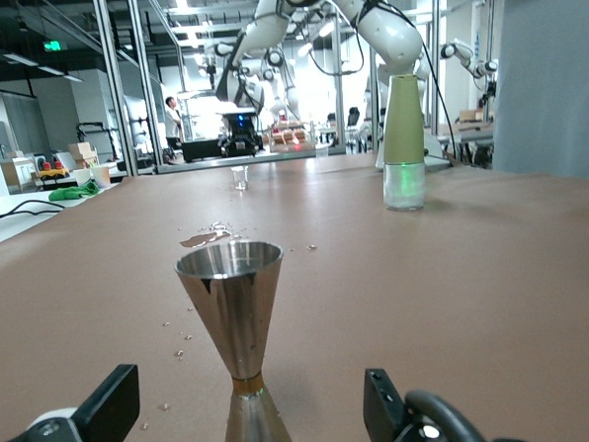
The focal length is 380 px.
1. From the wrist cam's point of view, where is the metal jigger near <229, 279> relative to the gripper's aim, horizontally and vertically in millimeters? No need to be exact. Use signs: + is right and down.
-7, -49
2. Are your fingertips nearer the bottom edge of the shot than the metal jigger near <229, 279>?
yes
